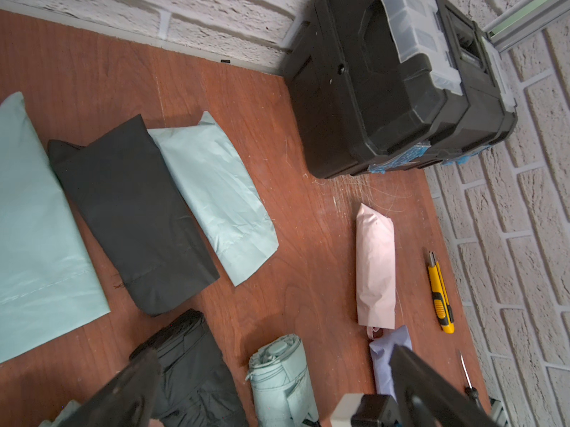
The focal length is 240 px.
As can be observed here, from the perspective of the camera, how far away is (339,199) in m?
0.41

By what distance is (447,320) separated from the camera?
1.594 ft

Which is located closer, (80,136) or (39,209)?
(39,209)

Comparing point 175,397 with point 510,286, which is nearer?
point 175,397

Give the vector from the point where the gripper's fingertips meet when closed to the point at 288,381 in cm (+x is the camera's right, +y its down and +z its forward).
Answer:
(0.7, 10.9, 14.9)

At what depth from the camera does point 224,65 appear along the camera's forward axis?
13.22 inches

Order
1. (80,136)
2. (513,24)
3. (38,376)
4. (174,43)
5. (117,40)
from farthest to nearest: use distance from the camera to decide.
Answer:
(513,24) → (174,43) → (117,40) → (80,136) → (38,376)

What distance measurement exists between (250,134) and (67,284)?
24.7 cm

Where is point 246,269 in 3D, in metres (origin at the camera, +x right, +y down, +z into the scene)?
(-0.043, 0.059, 0.265)

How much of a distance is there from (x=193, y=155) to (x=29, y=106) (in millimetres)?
141

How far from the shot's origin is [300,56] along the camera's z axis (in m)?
0.35

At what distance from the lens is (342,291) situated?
14.33 inches

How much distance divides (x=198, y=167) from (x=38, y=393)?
0.709 ft

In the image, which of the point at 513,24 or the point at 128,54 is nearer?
the point at 128,54

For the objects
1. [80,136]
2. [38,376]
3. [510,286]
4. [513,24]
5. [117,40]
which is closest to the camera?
[38,376]

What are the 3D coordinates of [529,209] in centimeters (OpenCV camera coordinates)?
(49.2, -0.7, 50.0)

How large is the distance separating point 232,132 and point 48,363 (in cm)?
27.5

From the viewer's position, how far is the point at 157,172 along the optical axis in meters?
0.23

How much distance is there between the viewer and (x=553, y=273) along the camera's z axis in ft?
1.59

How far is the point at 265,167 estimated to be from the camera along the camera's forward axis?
33.4 cm

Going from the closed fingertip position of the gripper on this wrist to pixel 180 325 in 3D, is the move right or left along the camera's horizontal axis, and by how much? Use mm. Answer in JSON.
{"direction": "left", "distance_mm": 88}

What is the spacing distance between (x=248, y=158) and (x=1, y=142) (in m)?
0.22

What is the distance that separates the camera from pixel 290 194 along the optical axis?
34.8cm

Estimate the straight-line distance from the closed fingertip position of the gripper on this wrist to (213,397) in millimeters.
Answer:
158

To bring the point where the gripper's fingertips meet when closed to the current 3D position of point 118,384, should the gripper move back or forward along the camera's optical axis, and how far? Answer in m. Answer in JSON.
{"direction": "back", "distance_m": 0.023}

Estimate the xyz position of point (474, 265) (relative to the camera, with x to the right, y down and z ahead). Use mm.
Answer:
(449, 118, 582)

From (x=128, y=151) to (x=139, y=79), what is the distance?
4.12 inches
